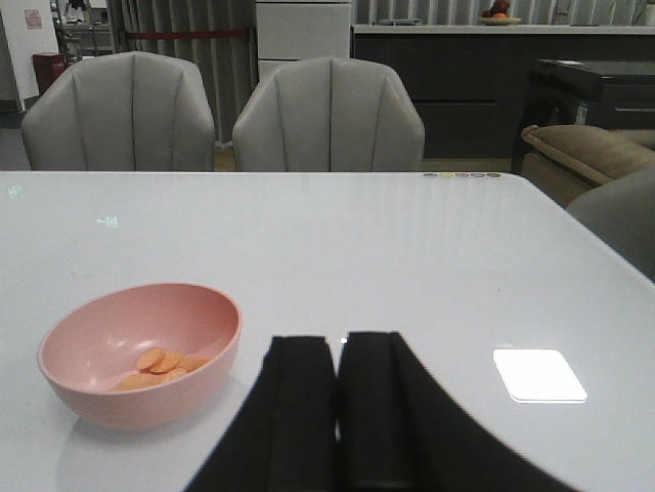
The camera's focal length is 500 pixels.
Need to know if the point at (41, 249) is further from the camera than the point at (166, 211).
Nope
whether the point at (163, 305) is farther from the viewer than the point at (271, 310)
Nope
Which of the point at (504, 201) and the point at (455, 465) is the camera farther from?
point at (504, 201)
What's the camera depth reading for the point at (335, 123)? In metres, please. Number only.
1.304
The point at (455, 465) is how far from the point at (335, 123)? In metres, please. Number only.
1.274
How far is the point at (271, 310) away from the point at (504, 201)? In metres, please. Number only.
0.460
